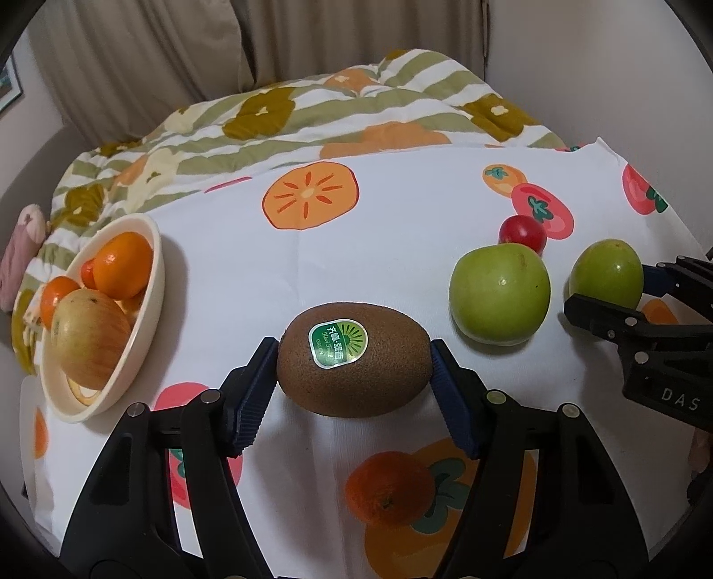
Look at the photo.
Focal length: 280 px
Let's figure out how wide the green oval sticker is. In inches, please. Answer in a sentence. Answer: In reality, the green oval sticker is 0.8 inches wide.
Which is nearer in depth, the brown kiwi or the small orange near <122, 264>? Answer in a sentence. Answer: Depth-wise, of the brown kiwi and the small orange near <122, 264>, the nearer is the brown kiwi.
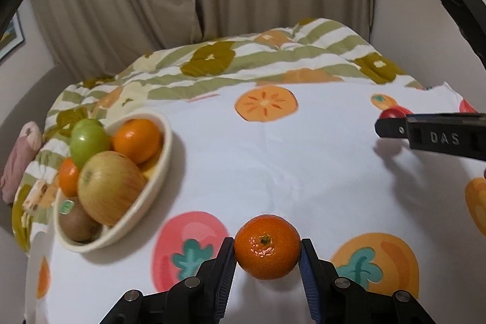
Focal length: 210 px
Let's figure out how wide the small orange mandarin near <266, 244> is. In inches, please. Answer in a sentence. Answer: In reality, the small orange mandarin near <266, 244> is 1.4 inches wide.
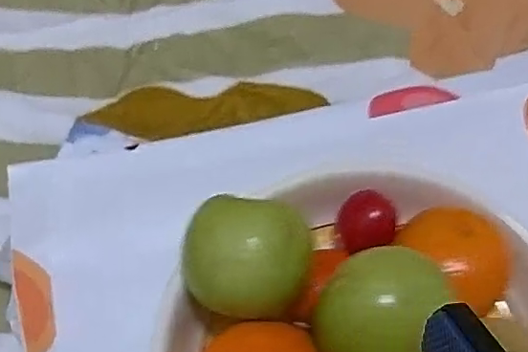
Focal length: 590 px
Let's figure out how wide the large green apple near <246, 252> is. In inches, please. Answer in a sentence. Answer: In reality, the large green apple near <246, 252> is 1.9 inches wide.
